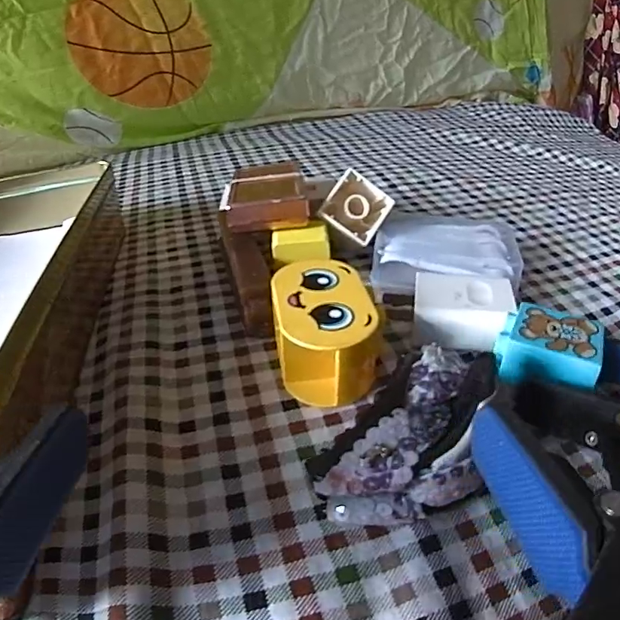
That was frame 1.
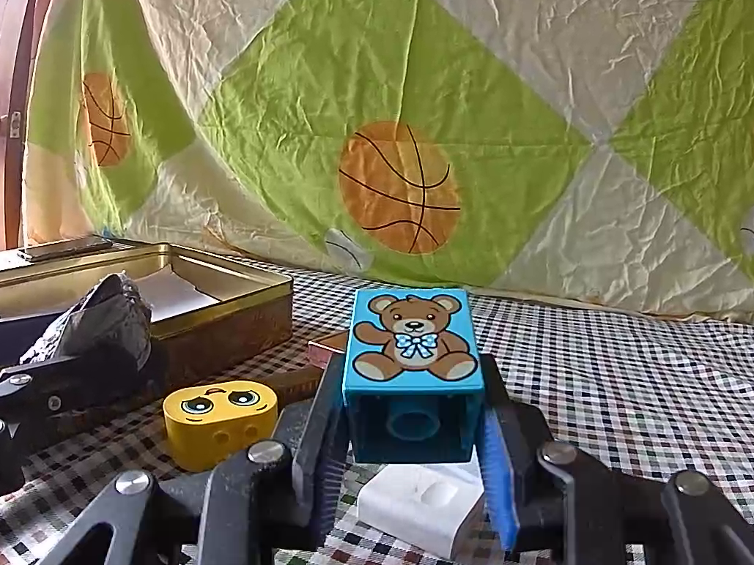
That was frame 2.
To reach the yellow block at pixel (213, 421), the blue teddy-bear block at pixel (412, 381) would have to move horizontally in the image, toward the left.
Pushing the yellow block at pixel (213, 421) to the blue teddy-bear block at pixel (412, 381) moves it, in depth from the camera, closer
